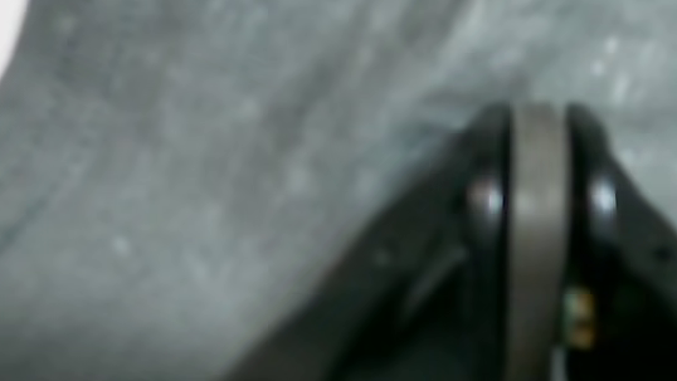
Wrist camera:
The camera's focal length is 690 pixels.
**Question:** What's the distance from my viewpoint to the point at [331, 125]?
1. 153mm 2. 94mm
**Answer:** 1

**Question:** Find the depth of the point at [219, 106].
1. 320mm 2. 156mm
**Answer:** 2

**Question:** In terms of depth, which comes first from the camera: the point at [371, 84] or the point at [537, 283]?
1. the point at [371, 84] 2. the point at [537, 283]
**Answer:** 2

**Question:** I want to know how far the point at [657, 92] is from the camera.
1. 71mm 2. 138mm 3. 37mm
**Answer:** 2

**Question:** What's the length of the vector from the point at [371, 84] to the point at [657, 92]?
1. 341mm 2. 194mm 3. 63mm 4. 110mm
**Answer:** 3

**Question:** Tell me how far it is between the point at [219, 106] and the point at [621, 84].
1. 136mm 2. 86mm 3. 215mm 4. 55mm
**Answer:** 2

